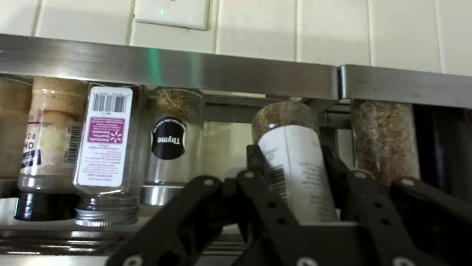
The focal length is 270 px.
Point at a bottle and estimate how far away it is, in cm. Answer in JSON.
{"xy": [174, 108], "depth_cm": 20.2}
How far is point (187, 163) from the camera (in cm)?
19.7
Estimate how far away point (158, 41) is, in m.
0.263
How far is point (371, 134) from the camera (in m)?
0.192
